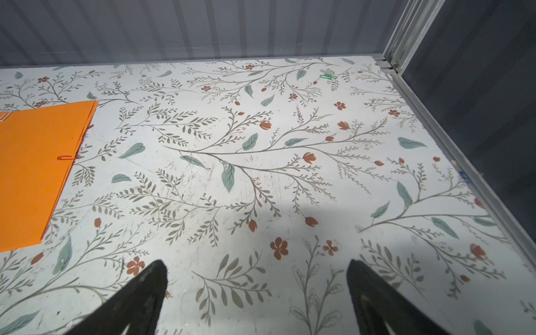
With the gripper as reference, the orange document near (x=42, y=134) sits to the left.
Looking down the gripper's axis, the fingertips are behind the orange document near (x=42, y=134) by 17 cm.
